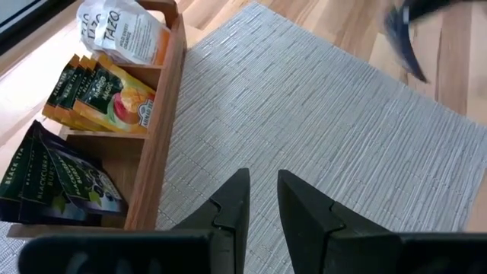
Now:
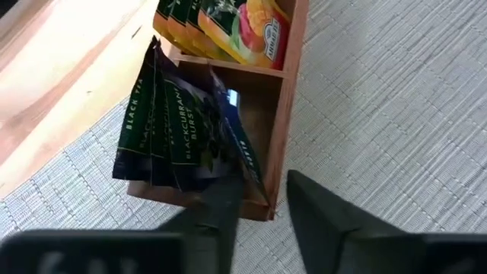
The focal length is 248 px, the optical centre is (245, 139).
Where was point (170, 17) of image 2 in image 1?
[57, 106]
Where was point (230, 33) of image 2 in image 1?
[105, 113]
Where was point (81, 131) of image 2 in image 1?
out of view
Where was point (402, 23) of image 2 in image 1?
[251, 94]
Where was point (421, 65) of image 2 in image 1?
[266, 120]
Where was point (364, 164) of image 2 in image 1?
hidden
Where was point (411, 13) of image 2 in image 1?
[257, 87]
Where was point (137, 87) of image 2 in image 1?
[18, 154]
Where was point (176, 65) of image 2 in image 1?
[63, 137]
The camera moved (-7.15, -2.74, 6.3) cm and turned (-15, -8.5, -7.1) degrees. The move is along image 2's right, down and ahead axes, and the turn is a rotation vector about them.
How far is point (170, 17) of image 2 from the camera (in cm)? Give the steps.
Same point in image 1: (57, 106)
Lens distortion: small
Without the rotation = (57, 106) rotated by (15, 8.5, 7.1) degrees = (106, 21)
Disparity in x = 106 - 170 = -64 px
Pixels from centre = 106 - 245 = -139 px
Depth = (focal length * move right - pixels from centre * move ahead) / disparity = (248 * (-7.15) - (-139) * 6.3) / (-64) = (-1773.2 - (-875.7)) / (-64) = -897.5 / (-64) = 14.0 cm
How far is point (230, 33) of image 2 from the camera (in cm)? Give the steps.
Same point in image 1: (105, 113)
Lens distortion: small
Without the rotation = (105, 113) rotated by (15, 8.5, 7.1) degrees = (150, 33)
Disparity in x = 150 - 230 = -80 px
Pixels from centre = 150 - 245 = -95 px
Depth = (focal length * move right - pixels from centre * move ahead) / disparity = (248 * (-7.15) - (-95) * 6.3) / (-80) = (-1773.2 - (-598.5)) / (-80) = -1174.7 / (-80) = 14.7 cm
